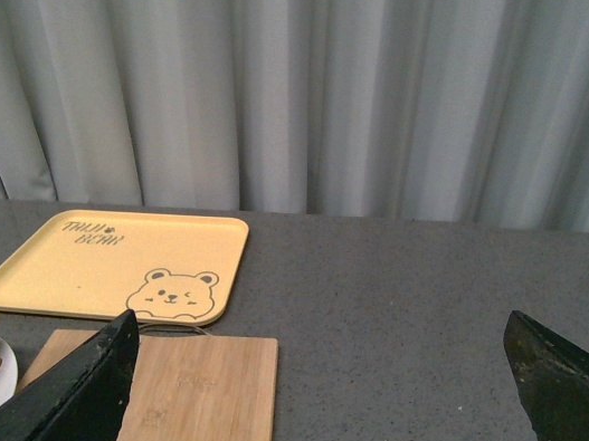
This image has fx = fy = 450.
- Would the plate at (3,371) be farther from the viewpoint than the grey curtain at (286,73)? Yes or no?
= No
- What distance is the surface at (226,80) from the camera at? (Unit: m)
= 0.629
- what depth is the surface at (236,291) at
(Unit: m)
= 0.549
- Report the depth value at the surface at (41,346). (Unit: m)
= 0.463
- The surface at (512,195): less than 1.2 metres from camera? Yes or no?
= Yes
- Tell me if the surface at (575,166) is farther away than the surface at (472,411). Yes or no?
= Yes
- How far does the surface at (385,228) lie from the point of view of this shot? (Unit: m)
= 0.700
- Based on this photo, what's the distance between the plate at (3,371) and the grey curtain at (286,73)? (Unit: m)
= 0.480
